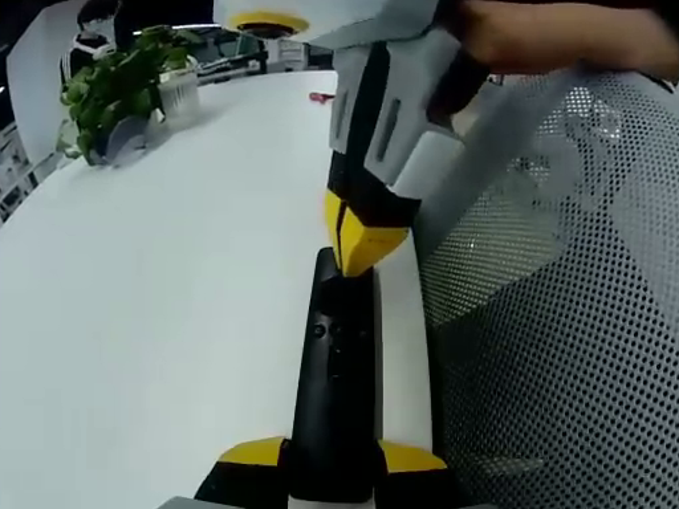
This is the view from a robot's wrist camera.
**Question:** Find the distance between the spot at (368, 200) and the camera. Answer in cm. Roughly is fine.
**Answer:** 12cm

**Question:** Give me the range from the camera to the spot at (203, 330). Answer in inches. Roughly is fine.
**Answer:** 6in

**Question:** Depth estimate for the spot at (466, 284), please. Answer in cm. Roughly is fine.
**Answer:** 18cm

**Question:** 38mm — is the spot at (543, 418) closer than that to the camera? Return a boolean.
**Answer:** false

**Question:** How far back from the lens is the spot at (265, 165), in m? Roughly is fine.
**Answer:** 0.33m

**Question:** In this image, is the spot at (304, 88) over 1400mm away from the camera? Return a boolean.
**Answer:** false

